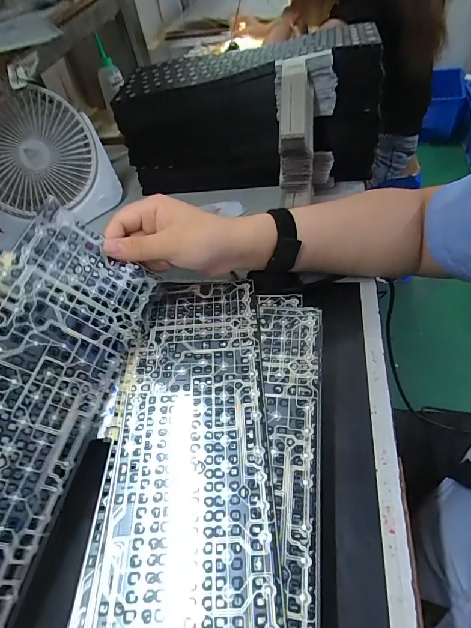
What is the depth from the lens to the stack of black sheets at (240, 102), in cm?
52.6
